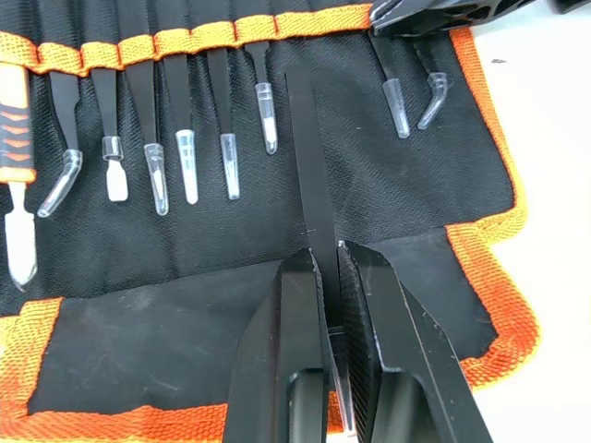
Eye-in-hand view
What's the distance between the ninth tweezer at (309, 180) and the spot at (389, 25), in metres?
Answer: Just about 0.075 metres.
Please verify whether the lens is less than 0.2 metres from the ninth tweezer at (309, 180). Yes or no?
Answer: yes
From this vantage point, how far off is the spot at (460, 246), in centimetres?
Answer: Looks like 12.8 centimetres.
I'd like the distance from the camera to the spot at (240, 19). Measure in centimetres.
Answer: Approximately 14.1 centimetres.
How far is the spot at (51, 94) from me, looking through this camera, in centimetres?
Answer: That's 13.0 centimetres.
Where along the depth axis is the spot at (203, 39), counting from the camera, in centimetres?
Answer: About 13.8 centimetres from the camera.
